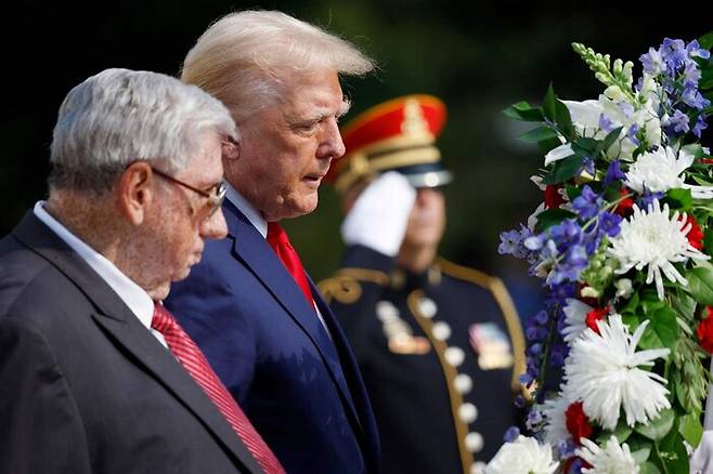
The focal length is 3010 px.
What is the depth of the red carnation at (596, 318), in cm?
609.0
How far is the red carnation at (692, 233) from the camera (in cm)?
619.9
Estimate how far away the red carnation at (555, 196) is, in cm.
664.5
